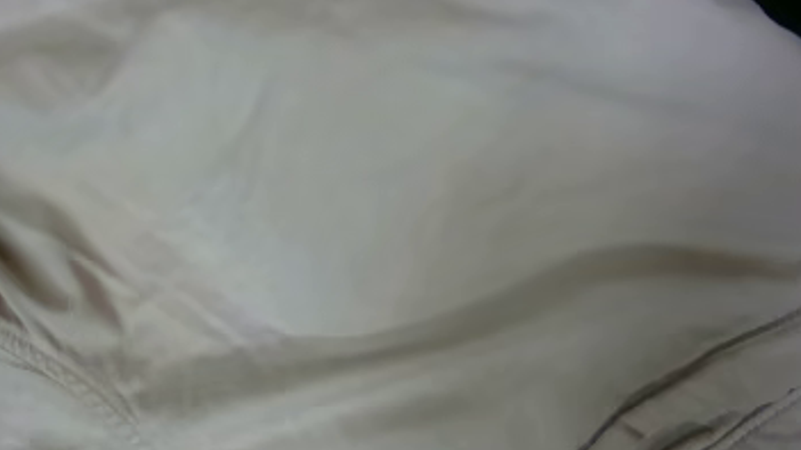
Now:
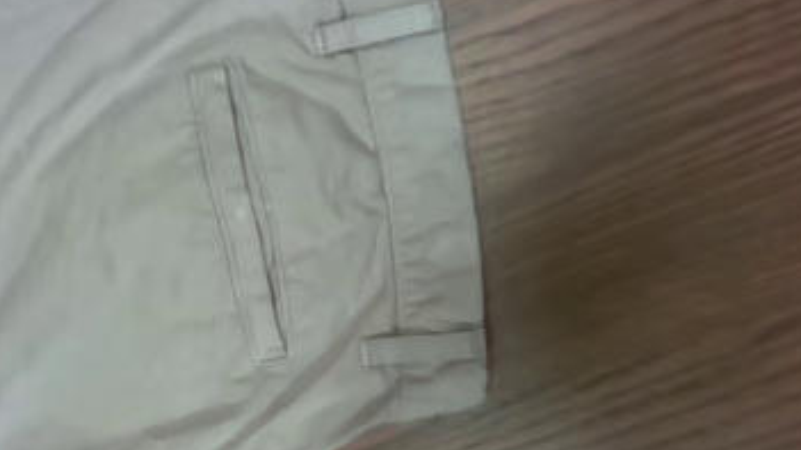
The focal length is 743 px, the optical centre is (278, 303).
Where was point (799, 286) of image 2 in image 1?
out of view
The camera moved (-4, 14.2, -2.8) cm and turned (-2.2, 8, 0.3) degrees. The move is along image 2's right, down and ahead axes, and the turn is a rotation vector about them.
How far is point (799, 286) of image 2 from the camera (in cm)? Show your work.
Match in image 1: out of view, so can't triangulate
Depth by eye ≈ 30.3 cm
